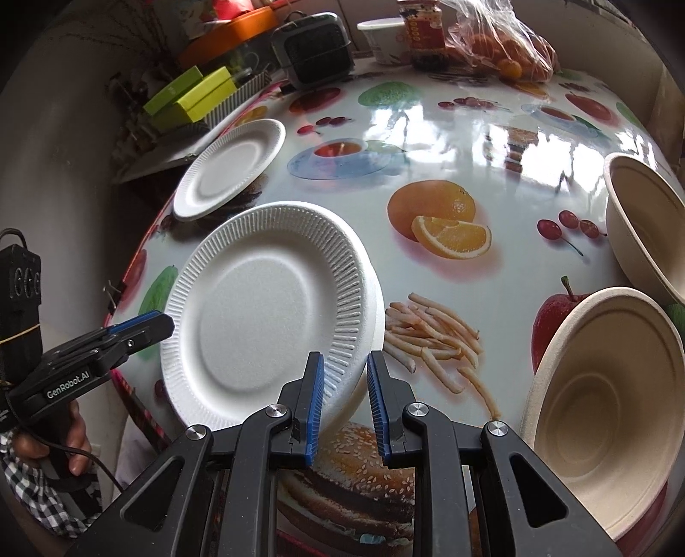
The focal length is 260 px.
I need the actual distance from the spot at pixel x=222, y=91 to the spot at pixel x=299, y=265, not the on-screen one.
56.9 centimetres
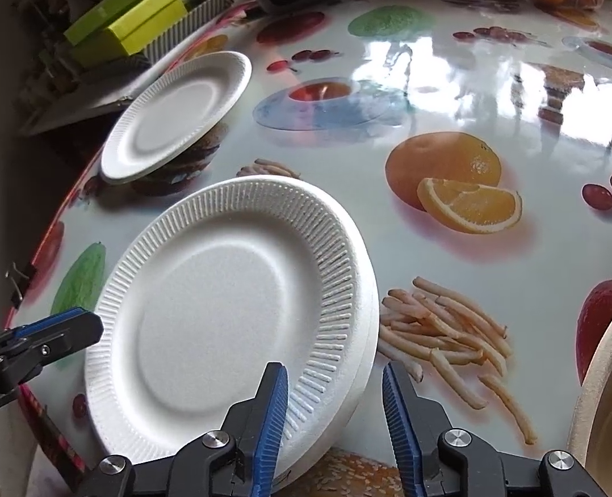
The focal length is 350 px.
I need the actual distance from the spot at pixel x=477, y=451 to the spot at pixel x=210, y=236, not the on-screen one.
16.3 centimetres
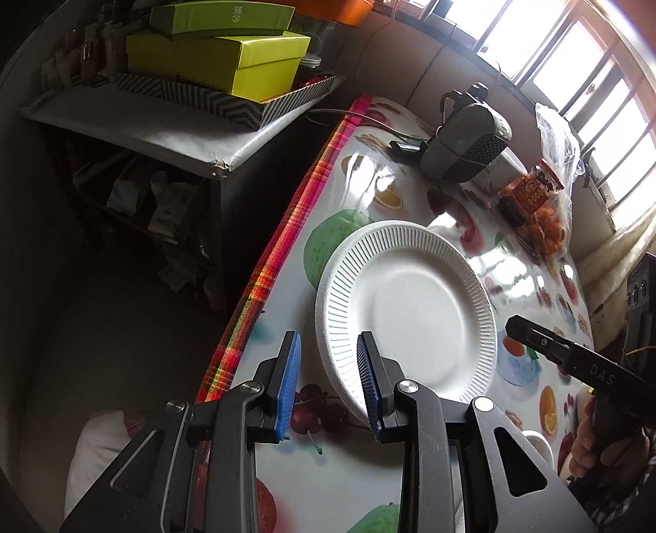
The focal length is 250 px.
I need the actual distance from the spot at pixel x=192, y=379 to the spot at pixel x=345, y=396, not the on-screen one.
66.2 centimetres
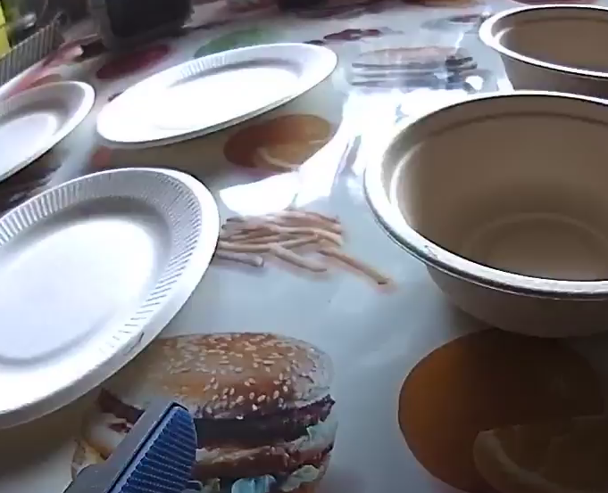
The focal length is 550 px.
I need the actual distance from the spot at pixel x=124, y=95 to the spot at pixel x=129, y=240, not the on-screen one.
18.1 centimetres
